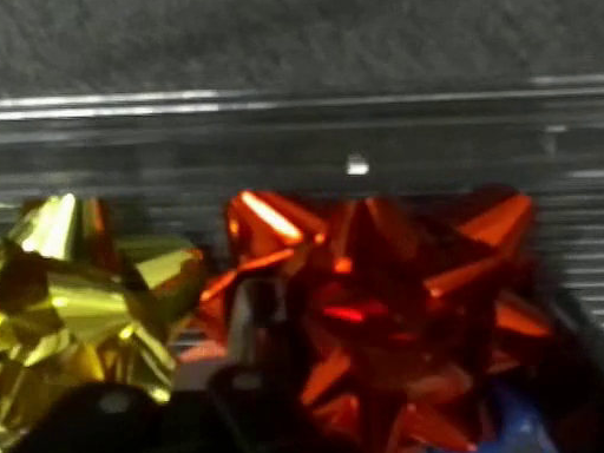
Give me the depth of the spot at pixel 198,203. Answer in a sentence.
Measured from the camera, the spot at pixel 198,203 is 17.1 centimetres away.
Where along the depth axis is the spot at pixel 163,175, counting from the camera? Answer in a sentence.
The distance from the camera to the spot at pixel 163,175 is 16.8 centimetres.
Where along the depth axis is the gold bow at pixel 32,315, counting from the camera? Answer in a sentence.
The gold bow at pixel 32,315 has a depth from the camera of 14.9 centimetres.
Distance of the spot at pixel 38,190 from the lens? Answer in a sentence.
As far as I can tell, the spot at pixel 38,190 is 16.9 centimetres from the camera.
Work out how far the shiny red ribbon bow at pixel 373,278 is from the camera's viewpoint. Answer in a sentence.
The z-distance from the camera to the shiny red ribbon bow at pixel 373,278 is 14.8 centimetres.
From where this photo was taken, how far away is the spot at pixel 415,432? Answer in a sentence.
The image puts the spot at pixel 415,432 at a depth of 14.6 centimetres.
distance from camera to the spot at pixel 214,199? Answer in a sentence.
Measured from the camera, the spot at pixel 214,199 is 17.0 centimetres away.
